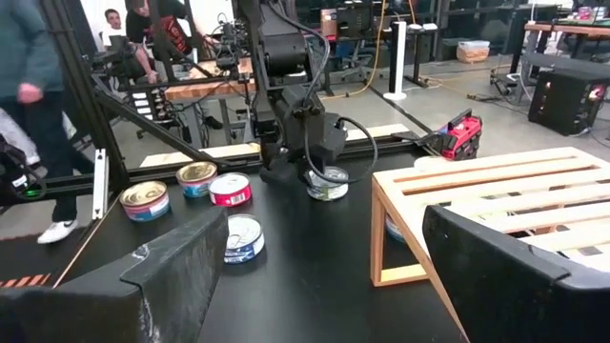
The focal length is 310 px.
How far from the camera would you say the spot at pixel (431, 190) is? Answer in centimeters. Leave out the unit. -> 32.9
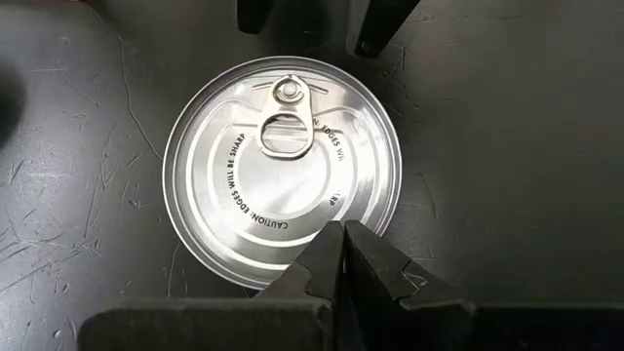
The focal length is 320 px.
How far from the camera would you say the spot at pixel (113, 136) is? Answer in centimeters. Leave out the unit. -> 16.7
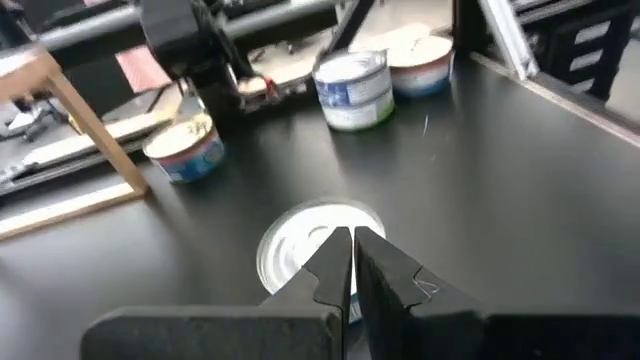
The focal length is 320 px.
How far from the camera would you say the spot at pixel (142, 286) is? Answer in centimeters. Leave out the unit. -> 27.0
